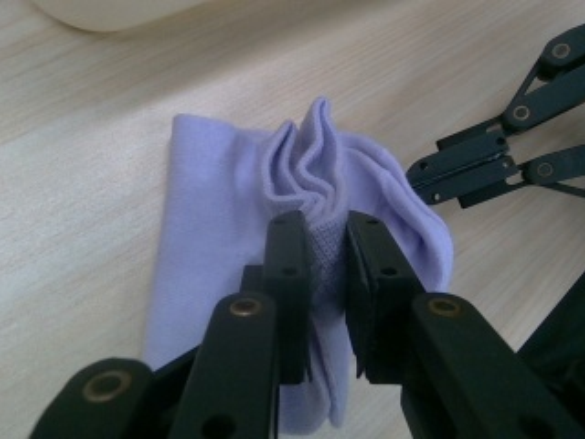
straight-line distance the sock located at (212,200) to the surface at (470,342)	9.5 centimetres
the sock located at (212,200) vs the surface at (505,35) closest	The sock located at (212,200)
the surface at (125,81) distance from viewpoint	14.4 centimetres
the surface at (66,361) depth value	12.6 centimetres
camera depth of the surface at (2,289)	12.2 centimetres
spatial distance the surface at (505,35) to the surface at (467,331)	22.0 centimetres
